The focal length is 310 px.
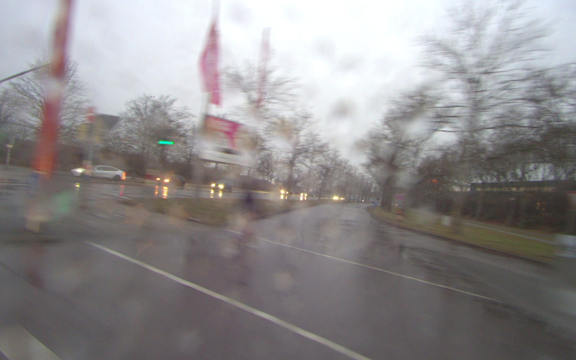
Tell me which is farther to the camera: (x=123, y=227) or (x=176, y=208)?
(x=176, y=208)

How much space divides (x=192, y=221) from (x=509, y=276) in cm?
995

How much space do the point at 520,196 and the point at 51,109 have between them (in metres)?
55.1

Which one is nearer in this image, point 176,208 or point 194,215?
point 194,215

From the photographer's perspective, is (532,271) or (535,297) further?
(532,271)

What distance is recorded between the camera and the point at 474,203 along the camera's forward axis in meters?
68.7

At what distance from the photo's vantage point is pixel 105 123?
11.2m

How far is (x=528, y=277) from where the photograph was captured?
28.1 ft

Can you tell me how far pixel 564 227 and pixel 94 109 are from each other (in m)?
44.5

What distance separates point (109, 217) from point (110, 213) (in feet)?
3.45

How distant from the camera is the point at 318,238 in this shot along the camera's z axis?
1134cm

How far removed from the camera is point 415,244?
13433 mm

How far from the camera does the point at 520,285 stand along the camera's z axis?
7.27 meters

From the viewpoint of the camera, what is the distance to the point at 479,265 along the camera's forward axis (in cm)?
959

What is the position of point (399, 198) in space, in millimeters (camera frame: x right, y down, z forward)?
(10023, 1609, 28162)

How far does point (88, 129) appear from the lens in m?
11.1

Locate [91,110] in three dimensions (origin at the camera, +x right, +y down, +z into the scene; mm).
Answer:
(-6945, -2333, 11024)

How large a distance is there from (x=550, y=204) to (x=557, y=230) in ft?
17.2

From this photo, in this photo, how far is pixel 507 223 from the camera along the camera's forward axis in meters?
44.6

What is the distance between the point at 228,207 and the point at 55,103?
33.8ft

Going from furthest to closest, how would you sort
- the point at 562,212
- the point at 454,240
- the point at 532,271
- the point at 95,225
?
the point at 562,212, the point at 454,240, the point at 532,271, the point at 95,225

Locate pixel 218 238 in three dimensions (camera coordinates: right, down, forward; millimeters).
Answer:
(-1892, 1546, 8445)

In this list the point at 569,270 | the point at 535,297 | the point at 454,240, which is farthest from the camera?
the point at 454,240
